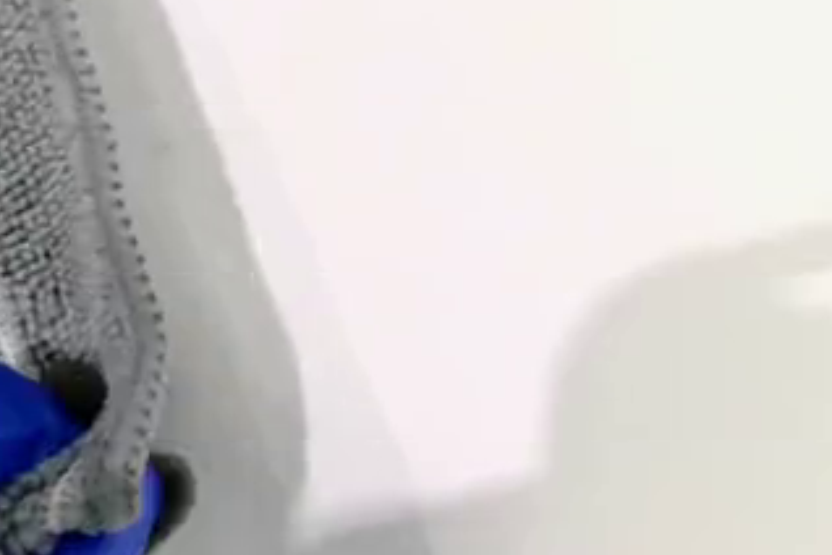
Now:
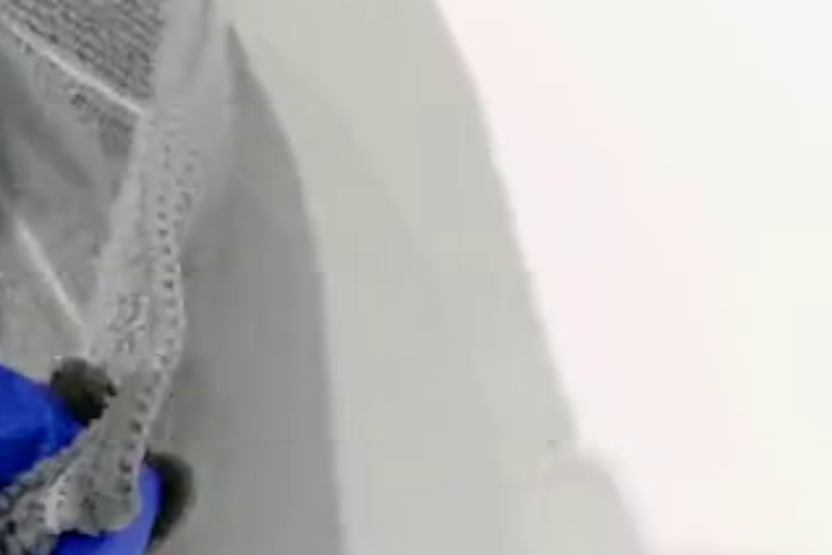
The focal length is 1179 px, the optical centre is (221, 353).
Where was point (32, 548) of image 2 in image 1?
moved
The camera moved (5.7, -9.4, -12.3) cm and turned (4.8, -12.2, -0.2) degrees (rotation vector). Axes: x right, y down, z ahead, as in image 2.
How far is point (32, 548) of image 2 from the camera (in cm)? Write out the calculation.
Match in image 1: it moved, so can't triangulate
Estimated depth: about 11.8 cm
